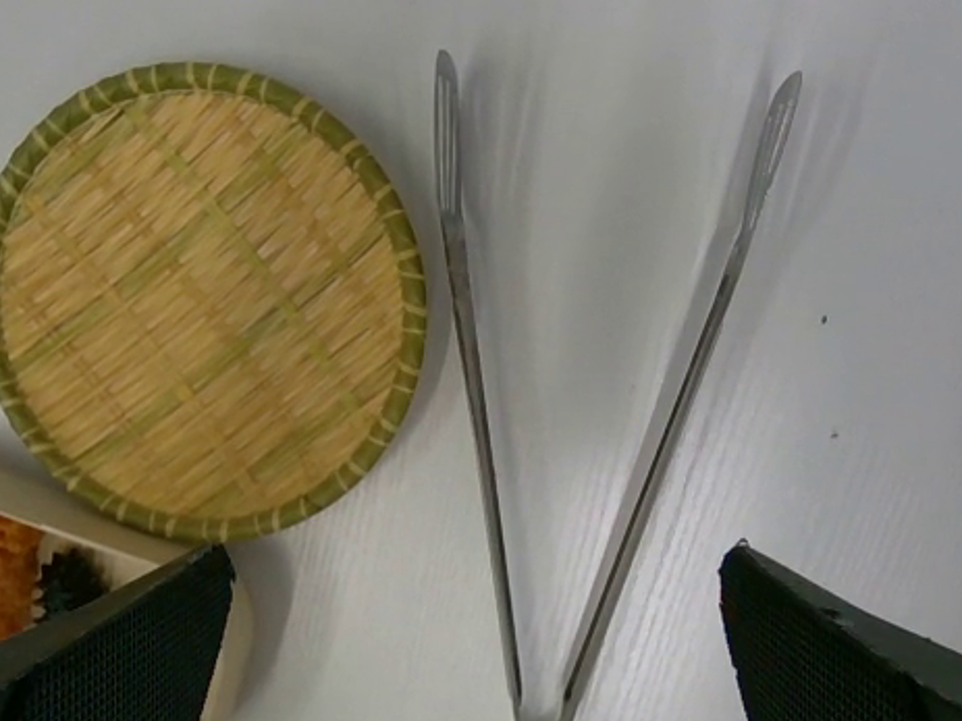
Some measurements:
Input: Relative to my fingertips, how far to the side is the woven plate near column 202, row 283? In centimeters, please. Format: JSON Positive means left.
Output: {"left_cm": 10.8}
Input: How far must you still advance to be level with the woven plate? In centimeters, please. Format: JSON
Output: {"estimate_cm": 17.3}
